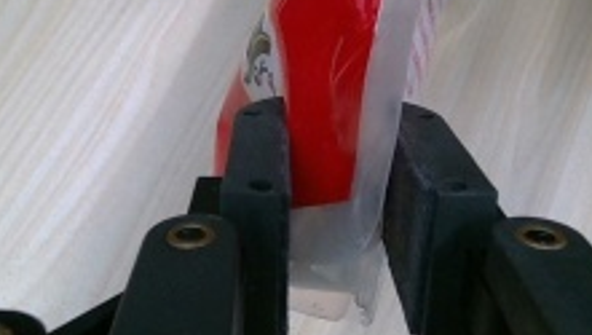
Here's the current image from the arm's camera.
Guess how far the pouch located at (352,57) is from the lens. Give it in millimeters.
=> That's 100 millimeters.
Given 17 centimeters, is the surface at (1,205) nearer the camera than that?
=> no
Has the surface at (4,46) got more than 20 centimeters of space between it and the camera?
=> yes
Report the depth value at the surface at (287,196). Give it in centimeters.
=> 8.5 centimeters or so.
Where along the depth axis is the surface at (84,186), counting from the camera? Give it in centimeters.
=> 28.9 centimeters or so.
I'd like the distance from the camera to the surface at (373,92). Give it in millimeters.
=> 99 millimeters, roughly.
